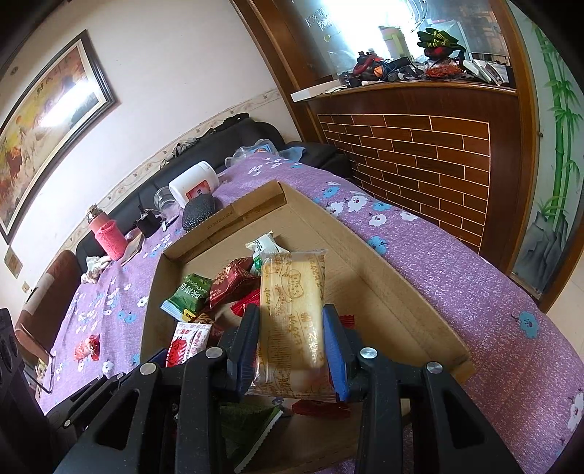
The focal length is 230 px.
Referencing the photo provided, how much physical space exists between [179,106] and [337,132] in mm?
1183

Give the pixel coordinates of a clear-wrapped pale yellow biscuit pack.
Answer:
(292, 310)

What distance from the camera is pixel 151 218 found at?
527 mm

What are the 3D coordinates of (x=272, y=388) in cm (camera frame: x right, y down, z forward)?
(-0.8, 6.9, 9.9)

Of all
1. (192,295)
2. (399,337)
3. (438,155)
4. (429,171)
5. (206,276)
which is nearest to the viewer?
(399,337)

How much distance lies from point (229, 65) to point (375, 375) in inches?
76.38

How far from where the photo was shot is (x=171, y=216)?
53.2 cm

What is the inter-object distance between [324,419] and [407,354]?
0.065 meters

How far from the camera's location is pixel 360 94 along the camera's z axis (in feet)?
2.273

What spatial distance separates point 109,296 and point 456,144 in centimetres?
100.2

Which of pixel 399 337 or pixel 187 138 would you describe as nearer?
pixel 399 337

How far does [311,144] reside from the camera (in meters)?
1.194

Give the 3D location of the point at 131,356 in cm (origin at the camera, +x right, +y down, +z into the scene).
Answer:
(-19.3, 12.9, 20.4)

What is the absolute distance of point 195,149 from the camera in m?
1.330

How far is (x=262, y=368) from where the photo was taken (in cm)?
10.4

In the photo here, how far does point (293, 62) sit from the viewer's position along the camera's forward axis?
98.6cm

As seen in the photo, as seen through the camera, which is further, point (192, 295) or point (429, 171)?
point (429, 171)

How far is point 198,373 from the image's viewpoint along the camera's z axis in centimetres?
6.6
